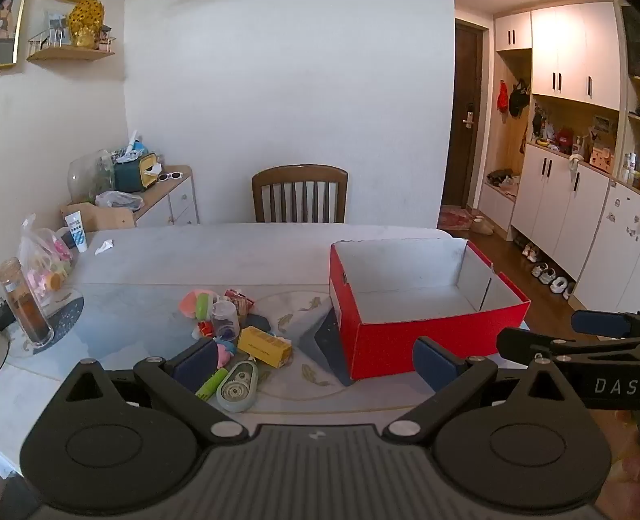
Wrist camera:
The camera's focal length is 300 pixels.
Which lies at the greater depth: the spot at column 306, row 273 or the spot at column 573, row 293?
The spot at column 573, row 293.
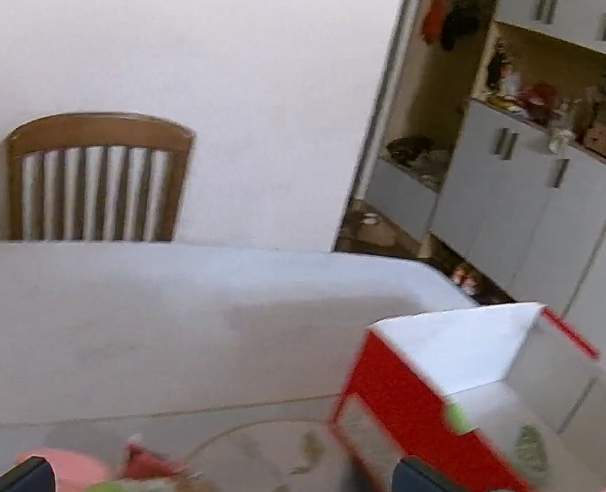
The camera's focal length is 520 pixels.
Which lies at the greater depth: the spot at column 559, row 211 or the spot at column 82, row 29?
The spot at column 559, row 211.
